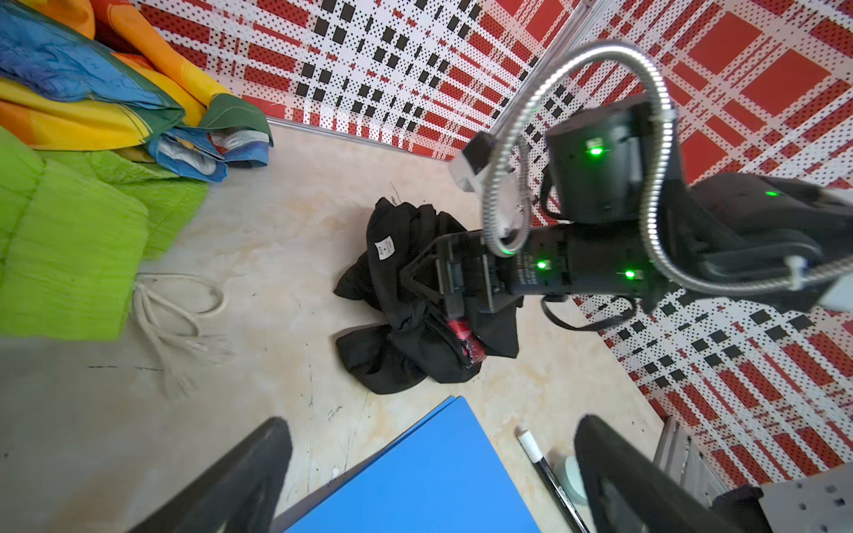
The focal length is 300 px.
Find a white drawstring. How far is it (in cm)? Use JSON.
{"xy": [209, 348], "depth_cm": 25.2}
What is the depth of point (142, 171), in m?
0.24
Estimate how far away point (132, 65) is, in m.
0.27
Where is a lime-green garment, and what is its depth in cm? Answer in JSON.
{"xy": [81, 228], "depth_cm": 15.9}
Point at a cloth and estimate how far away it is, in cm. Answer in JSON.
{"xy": [392, 354], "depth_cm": 31.1}
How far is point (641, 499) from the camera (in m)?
0.07
